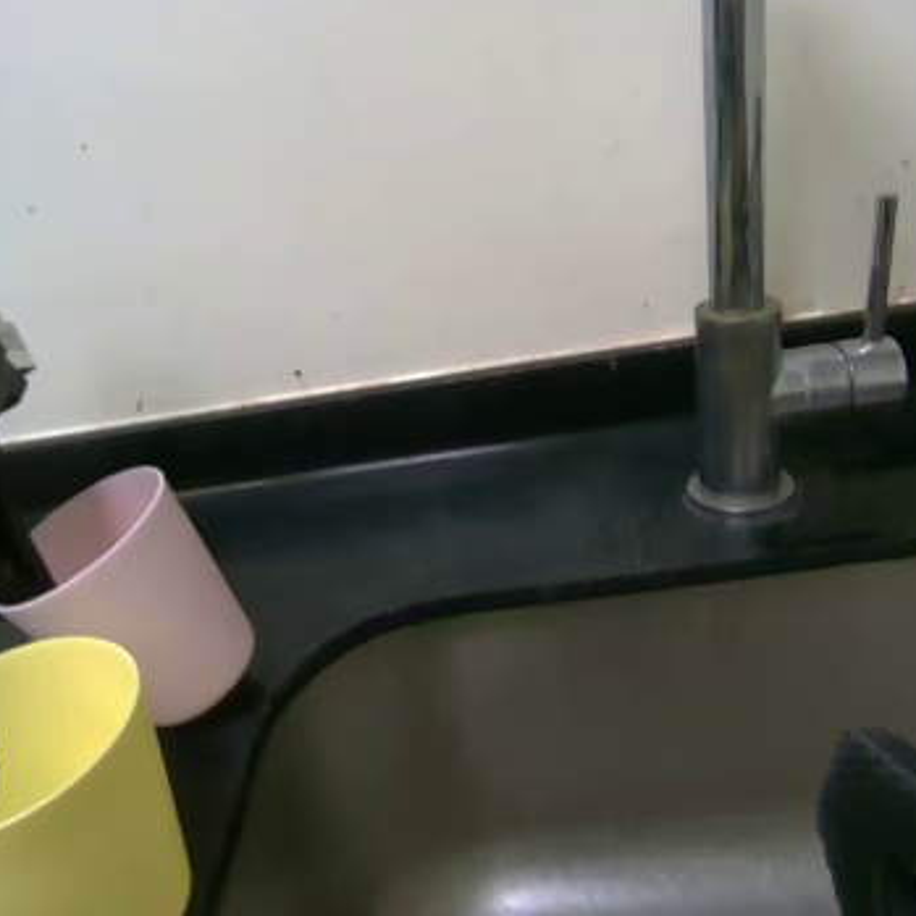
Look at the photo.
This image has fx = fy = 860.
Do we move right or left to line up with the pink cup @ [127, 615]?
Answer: left
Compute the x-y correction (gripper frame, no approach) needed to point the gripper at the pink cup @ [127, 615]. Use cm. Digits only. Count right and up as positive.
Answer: [-10, -12]
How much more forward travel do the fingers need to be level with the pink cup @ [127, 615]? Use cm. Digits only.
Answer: 17
